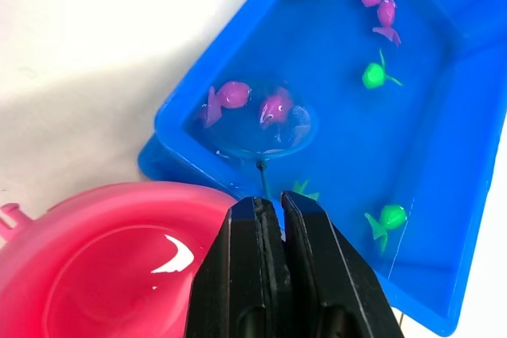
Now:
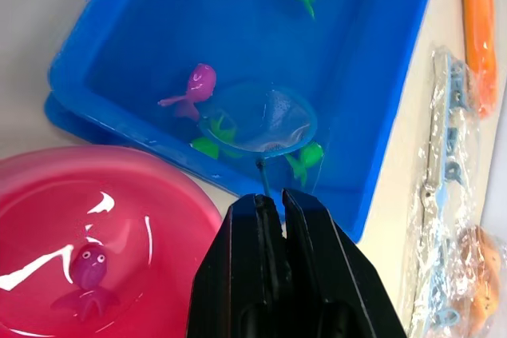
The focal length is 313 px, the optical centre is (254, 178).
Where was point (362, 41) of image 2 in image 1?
[442, 112]
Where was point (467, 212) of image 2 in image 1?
out of view
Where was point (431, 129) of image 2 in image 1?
out of view
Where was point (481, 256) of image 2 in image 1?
out of view
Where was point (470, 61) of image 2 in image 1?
out of view
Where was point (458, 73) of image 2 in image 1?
out of view
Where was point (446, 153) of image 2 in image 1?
out of view
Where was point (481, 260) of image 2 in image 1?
out of view
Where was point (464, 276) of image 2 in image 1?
out of view
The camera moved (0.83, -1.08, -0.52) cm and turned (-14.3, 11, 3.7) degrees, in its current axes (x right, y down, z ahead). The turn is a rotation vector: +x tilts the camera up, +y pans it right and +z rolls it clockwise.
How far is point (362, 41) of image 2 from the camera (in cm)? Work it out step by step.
Match in image 1: (442, 112)
Lens distortion: small
With the camera's turn undone = (442, 112) rotated by (14.3, -11, -3.7) degrees = (373, 24)
Shift in y = 24 - 41 = -17 px
Pixels from centre = 24 - 178 = -154 px
Depth = (focal length * move down - pixels from centre * move ahead) / shift = (313 * (-1.08) - (-154) * (-0.52)) / (-17) = (-338.04 - 80.08) / (-17) = -418.12 / (-17) = 24.6 cm
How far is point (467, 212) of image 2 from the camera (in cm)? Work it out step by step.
Match in image 1: out of view, so can't triangulate
Depth by eye ~ 44.9 cm
